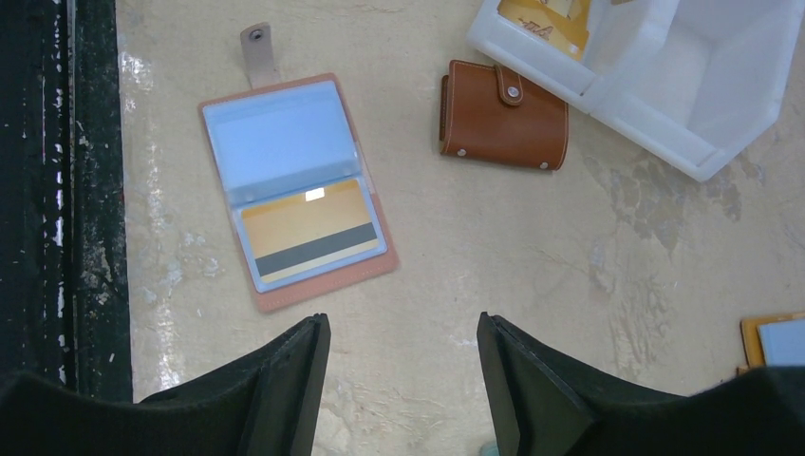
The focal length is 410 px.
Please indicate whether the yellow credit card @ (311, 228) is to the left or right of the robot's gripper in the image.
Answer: Left.
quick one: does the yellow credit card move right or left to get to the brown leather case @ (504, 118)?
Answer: Right.
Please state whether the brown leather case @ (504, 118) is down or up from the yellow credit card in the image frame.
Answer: Up.
